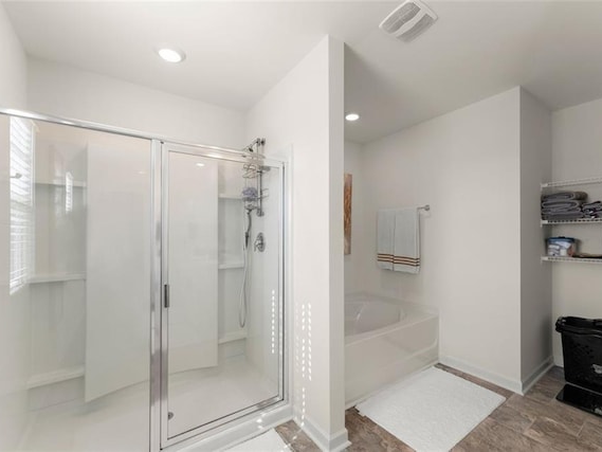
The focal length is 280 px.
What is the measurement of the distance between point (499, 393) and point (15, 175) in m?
3.50

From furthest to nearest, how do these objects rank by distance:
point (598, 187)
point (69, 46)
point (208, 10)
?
point (598, 187) > point (69, 46) > point (208, 10)

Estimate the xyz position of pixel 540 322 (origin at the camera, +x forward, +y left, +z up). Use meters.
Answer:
(2.40, -2.11, -0.85)

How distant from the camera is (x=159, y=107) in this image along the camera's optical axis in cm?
247

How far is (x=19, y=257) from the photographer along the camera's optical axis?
1594 millimetres

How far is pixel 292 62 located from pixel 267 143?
0.66 m

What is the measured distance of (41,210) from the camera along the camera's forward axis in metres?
1.72

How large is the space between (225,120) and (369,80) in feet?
4.62

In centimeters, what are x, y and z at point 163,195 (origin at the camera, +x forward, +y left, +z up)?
(179, 86, 19)

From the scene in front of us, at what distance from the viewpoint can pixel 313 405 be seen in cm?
179

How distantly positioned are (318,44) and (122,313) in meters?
2.17

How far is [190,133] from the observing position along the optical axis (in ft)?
8.58

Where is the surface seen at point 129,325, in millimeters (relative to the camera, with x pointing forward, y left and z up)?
(1914, 1136, -661)

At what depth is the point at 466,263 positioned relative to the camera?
2539mm

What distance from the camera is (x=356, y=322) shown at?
3138 mm

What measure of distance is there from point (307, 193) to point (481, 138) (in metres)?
1.74

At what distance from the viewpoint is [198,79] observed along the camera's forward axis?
226 cm

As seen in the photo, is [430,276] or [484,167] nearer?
[484,167]

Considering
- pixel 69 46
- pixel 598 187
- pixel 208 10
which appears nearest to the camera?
pixel 208 10

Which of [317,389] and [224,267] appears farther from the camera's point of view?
[224,267]

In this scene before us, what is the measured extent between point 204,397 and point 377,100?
272 centimetres

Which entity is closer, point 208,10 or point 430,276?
point 208,10

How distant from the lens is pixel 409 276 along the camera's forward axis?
3049 mm
